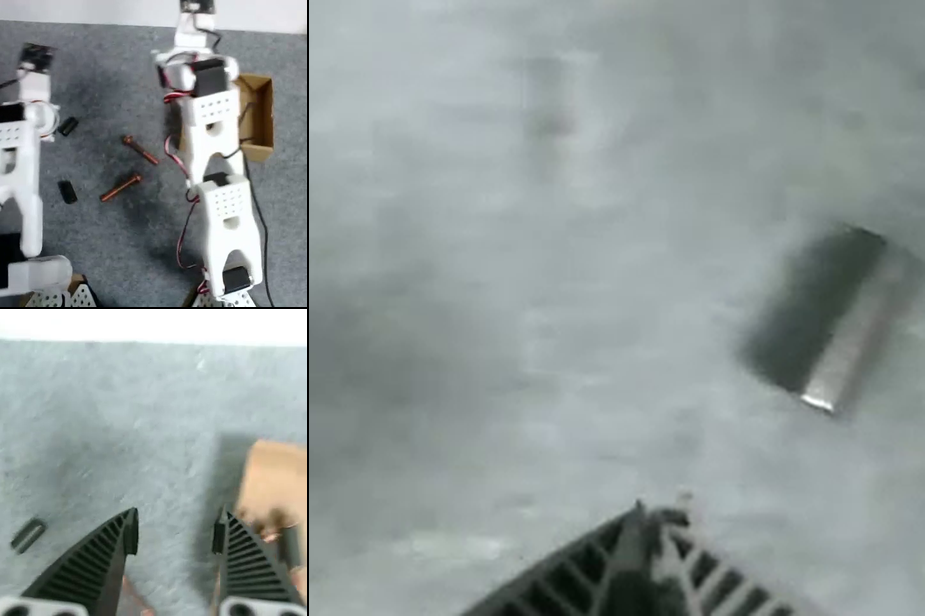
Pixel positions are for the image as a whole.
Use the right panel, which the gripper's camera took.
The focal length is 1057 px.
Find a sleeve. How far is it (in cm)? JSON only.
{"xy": [834, 316], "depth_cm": 20.6}
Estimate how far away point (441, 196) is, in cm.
22.5
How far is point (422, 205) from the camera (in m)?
0.23
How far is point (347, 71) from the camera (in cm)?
23.1
